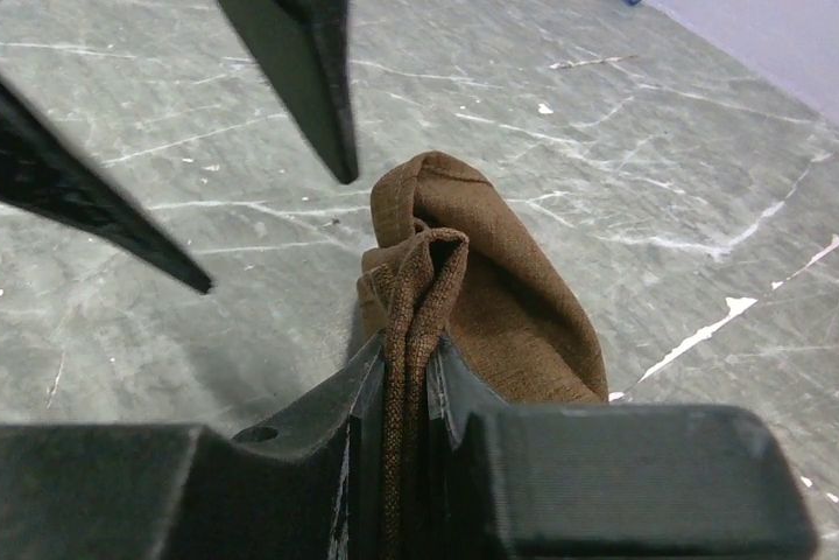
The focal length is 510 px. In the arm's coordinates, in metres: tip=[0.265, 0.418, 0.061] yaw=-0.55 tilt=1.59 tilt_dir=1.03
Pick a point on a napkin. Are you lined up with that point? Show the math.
Napkin: pixel (500, 281)
Spot straight below the gripper: (412, 341)
Gap right in the image ≈ 0.038 m
Gap up in the image ≈ 0.051 m
Image right, in the arm's axes = (cos(yaw), sin(yaw)) = (cos(-0.55), sin(-0.55)) = (0.853, -0.523)
Image up, in the arm's axes = (-sin(yaw), cos(yaw)) = (0.523, 0.853)
Move = gap right * image right + gap up * image up = 0.038 * (0.853, -0.523) + 0.051 * (0.523, 0.853) = (0.059, 0.024) m
New position = tip + move = (0.265, 0.418) + (0.059, 0.024) = (0.324, 0.442) m
Length of the move = sqrt(0.059^2 + 0.024^2) = 0.064 m
Lined up (within 0.02 m)? 0.064 >= 0.02, so no
